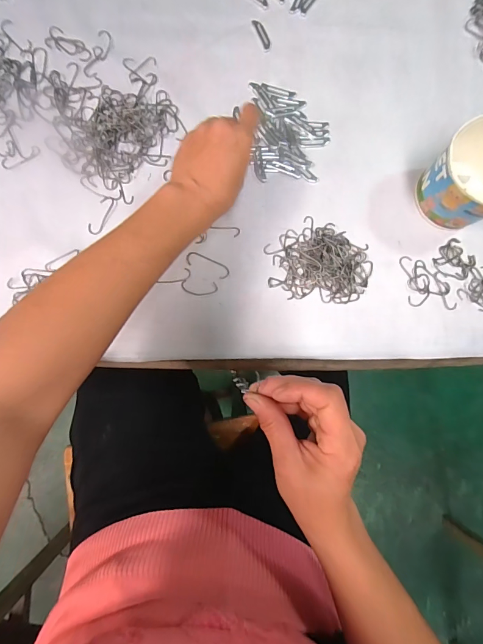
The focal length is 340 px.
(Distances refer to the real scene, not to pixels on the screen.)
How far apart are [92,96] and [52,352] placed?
31.9 centimetres

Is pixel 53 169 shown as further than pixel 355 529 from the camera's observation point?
Yes

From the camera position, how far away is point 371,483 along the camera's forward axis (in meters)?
1.08

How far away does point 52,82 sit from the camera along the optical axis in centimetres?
38.1

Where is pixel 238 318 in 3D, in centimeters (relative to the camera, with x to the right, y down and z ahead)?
(-0.4, -0.4, 36.6)

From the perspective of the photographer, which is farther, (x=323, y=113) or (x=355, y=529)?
(x=323, y=113)

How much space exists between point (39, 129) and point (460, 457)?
1.34 m

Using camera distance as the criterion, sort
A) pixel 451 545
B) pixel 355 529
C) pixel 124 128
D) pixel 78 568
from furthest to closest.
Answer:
pixel 451 545 → pixel 124 128 → pixel 78 568 → pixel 355 529

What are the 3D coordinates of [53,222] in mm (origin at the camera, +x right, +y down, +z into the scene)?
(-196, -103, 360)

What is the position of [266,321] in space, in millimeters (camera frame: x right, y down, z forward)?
(26, -1, 368)

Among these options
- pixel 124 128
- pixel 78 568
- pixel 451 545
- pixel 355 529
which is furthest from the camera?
pixel 451 545

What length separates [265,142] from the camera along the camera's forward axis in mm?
388

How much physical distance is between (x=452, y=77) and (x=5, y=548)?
1.44 metres

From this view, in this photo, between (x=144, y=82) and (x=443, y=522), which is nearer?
(x=144, y=82)

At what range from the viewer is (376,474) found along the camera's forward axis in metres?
1.09

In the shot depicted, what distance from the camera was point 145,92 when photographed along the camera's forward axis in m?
0.39

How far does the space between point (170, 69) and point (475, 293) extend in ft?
1.40

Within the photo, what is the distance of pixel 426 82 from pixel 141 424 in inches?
20.83

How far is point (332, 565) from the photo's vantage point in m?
0.26

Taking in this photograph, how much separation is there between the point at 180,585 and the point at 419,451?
1.04 m

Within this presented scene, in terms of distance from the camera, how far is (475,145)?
36.4cm

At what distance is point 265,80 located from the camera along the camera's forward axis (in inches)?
15.65

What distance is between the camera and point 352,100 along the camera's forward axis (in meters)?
0.40
